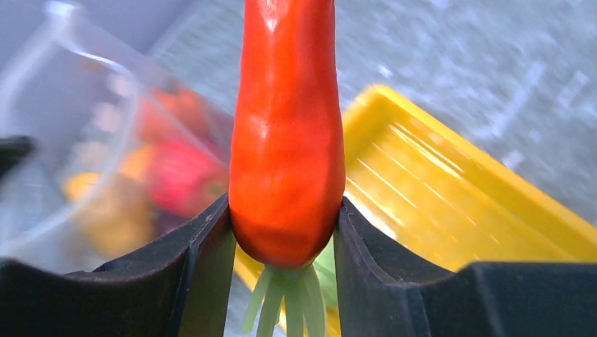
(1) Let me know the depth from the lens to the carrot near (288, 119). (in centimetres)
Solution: Roughly 11.0 cm.
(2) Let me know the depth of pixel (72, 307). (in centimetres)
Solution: Roughly 4.5 cm.
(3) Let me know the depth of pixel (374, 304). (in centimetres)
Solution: Roughly 6.6 cm.
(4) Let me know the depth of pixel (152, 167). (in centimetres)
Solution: Roughly 32.3 cm.
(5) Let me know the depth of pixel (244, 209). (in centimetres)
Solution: Roughly 12.0 cm.
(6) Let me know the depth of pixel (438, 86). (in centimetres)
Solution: Roughly 41.5 cm.
